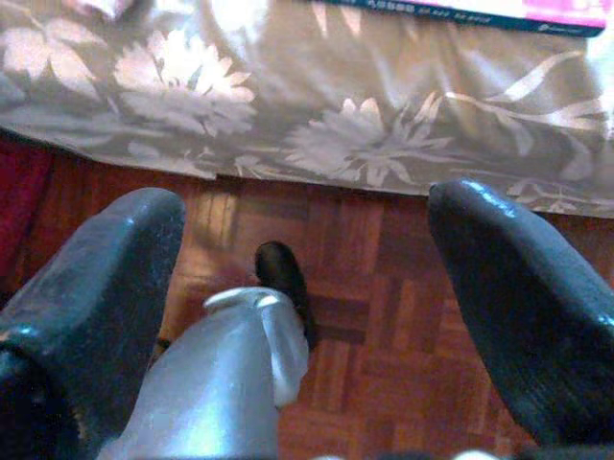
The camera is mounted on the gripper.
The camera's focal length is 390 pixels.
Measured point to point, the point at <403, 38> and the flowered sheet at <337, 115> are 9.1 cm apart.
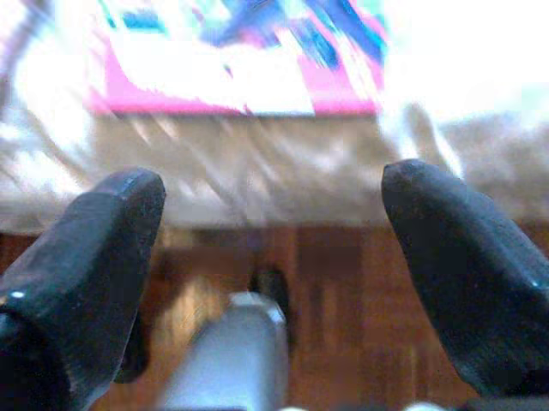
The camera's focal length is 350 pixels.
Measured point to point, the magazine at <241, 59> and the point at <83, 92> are 8.7 cm apart.
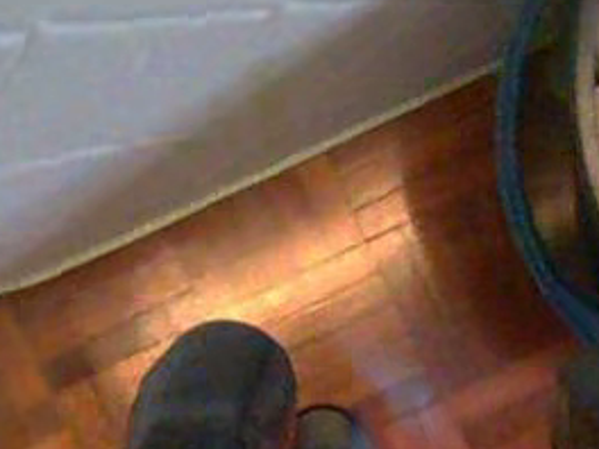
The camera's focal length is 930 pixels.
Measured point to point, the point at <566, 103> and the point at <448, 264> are 28.9 cm apart.
